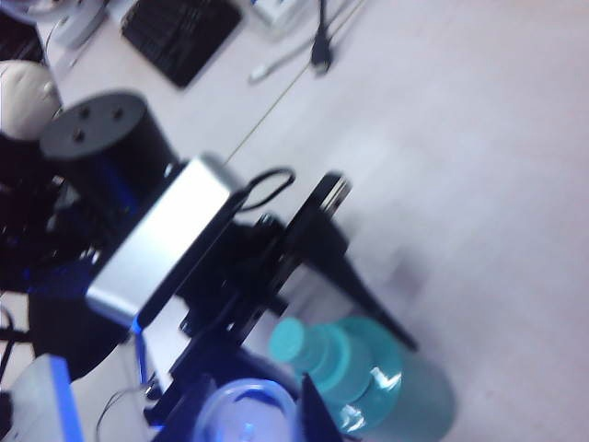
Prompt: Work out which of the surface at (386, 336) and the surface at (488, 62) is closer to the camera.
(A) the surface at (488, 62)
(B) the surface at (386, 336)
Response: (B)

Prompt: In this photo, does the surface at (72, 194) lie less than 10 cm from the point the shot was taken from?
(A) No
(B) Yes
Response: (A)

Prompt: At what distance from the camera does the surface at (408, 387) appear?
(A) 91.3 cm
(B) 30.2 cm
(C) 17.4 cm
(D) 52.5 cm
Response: (C)

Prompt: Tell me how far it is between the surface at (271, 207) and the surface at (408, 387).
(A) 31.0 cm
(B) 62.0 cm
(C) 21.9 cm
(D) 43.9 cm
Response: (C)

